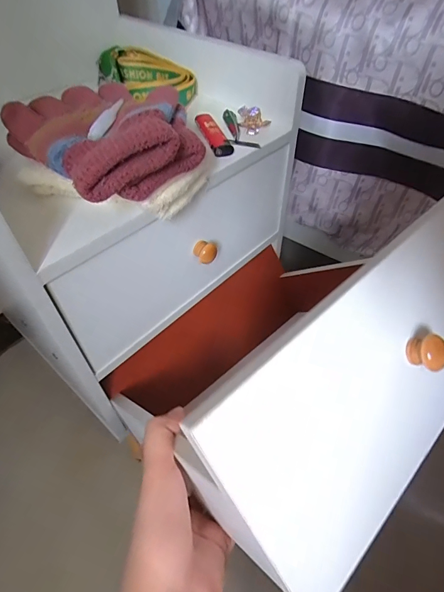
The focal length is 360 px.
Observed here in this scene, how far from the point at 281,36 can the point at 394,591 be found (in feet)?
2.526

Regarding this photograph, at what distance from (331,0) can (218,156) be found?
225mm

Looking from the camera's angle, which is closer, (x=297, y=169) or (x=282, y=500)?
(x=282, y=500)

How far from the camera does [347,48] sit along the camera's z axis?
0.380 m

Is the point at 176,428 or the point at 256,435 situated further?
the point at 176,428

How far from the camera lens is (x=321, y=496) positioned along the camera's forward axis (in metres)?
0.191

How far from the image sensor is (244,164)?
347mm

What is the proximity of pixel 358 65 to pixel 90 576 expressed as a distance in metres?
0.740

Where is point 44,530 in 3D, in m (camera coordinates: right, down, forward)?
(-0.256, 0.340, 0.528)

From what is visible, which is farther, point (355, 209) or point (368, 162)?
point (355, 209)

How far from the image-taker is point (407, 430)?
226 millimetres

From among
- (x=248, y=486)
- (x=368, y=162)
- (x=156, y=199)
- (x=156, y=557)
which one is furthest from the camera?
(x=368, y=162)

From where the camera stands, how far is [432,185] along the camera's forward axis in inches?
16.81

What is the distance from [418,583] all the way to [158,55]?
0.814 metres

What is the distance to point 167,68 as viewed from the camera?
0.441 metres

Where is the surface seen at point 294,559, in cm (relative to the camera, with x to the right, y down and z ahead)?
(3.5, 12.8, 17.1)

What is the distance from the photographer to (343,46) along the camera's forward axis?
0.385 meters

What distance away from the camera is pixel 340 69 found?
0.395 metres

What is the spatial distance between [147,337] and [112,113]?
8.51 inches

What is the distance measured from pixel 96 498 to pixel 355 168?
2.064 ft

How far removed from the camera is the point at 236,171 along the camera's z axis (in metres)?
0.344

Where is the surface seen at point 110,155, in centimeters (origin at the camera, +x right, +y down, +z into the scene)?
(-6.7, -8.5, 21.7)

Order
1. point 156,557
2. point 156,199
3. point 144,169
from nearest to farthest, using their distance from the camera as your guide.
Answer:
point 156,557
point 144,169
point 156,199
